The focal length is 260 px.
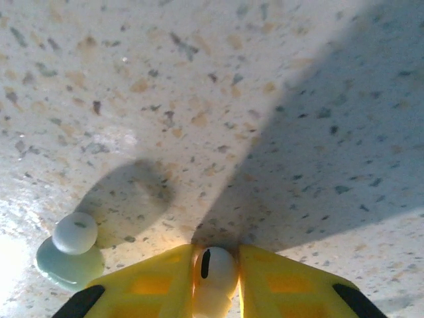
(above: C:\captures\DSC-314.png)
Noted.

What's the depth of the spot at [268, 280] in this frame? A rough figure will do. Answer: approximately 7 cm
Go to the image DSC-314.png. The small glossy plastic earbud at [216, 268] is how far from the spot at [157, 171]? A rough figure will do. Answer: approximately 4 cm
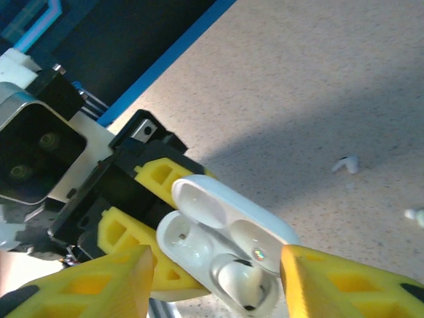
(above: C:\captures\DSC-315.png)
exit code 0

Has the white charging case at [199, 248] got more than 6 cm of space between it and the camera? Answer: yes
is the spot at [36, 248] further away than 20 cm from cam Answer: yes
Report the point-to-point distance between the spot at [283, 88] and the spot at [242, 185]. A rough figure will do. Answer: approximately 17 cm
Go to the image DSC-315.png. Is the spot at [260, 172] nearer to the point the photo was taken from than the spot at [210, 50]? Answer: yes
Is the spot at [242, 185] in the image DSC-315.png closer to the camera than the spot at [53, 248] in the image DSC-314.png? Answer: no
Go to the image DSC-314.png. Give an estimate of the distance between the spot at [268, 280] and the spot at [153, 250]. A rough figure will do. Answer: approximately 4 cm
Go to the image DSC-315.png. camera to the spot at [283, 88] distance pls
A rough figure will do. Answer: approximately 42 cm
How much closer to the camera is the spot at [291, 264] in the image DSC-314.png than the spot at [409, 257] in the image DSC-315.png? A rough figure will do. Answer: 19 cm
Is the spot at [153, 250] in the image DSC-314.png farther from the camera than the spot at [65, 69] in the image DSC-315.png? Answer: no
